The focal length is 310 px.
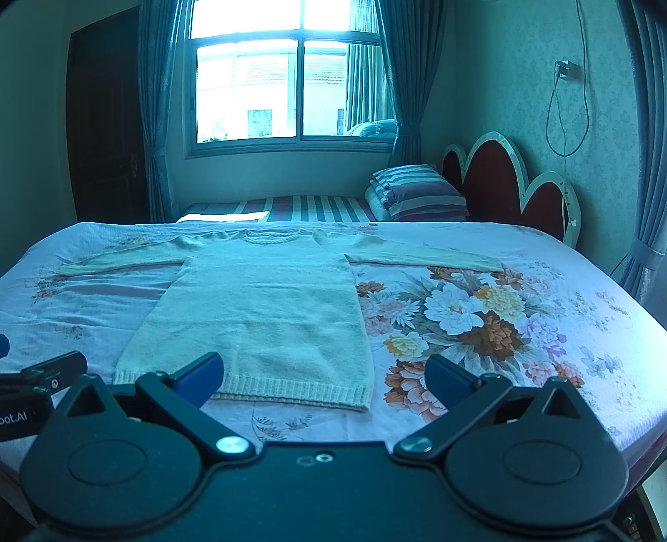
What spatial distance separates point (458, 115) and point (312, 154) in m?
1.211

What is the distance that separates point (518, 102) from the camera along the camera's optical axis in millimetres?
1327

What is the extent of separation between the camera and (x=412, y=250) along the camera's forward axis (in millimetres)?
764

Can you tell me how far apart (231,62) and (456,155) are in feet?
6.232

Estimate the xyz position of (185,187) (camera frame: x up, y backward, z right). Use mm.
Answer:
(774, -2249, -1140)

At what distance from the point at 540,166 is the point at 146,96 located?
8.612ft

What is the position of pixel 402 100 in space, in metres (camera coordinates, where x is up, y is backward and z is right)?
(1.377, -2.004, 0.571)

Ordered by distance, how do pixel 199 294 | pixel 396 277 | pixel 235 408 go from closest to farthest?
1. pixel 235 408
2. pixel 199 294
3. pixel 396 277

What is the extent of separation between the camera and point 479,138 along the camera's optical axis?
1684mm

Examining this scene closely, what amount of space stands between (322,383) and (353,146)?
2.247 meters

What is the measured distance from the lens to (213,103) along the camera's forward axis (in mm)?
2073

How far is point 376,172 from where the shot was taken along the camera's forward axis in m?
2.184

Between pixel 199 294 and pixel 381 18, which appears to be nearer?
pixel 199 294

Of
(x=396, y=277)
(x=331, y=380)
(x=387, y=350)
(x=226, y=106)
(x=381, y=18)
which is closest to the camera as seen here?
(x=331, y=380)

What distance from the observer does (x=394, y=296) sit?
581 mm

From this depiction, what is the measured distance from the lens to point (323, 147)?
88.68 inches

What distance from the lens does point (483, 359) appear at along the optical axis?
1.379 ft

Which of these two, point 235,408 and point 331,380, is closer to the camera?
point 235,408

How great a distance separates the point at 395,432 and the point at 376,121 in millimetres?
2632

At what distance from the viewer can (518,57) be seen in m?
1.176

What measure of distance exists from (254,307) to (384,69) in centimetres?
227.7

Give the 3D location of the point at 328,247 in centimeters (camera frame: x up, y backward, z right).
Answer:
(8.9, -77.4, 0.5)

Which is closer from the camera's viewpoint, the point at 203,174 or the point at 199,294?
the point at 199,294
